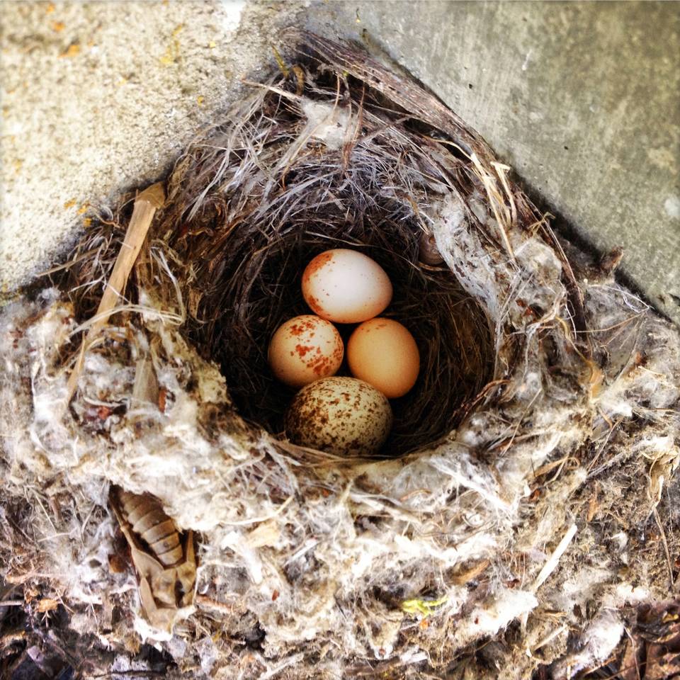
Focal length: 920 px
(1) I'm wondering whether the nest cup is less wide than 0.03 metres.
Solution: No
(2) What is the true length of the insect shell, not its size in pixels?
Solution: 0.024 metres
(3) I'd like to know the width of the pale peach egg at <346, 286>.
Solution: 0.016 metres
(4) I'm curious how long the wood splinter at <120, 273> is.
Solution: 0.044 metres
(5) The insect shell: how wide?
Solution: 0.011 metres
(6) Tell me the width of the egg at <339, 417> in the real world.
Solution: 0.015 metres
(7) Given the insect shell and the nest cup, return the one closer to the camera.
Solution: The insect shell
